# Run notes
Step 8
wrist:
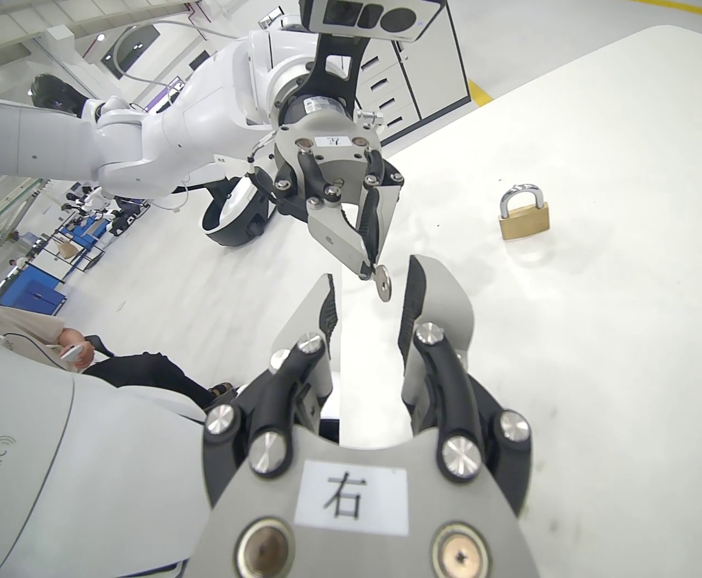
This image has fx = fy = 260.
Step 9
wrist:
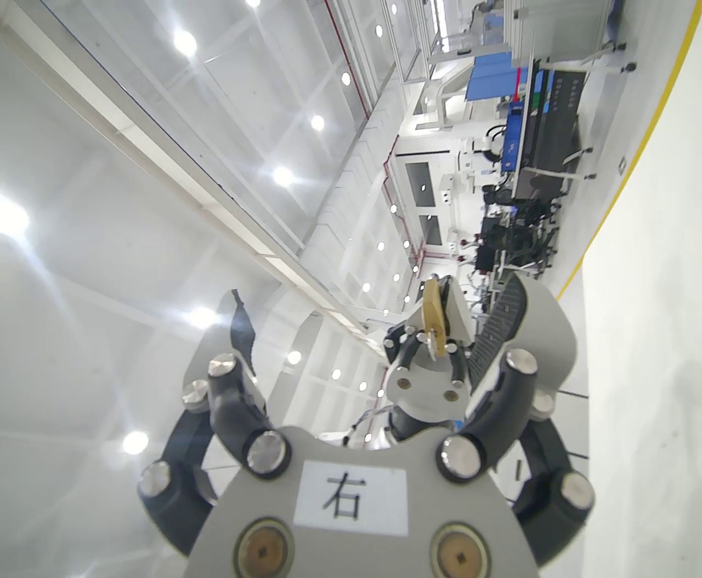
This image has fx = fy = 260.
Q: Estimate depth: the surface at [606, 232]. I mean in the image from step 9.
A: 42 cm or so.
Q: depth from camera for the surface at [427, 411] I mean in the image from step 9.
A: I'd say 22 cm.
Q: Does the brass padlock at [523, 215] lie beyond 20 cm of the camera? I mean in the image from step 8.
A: Yes
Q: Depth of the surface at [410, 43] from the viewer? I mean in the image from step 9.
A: 290 cm from the camera.
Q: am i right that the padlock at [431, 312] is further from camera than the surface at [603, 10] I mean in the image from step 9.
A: No
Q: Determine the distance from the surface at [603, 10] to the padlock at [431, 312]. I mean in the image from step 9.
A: approx 334 cm
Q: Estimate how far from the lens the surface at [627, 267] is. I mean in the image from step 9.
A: Approximately 34 cm.
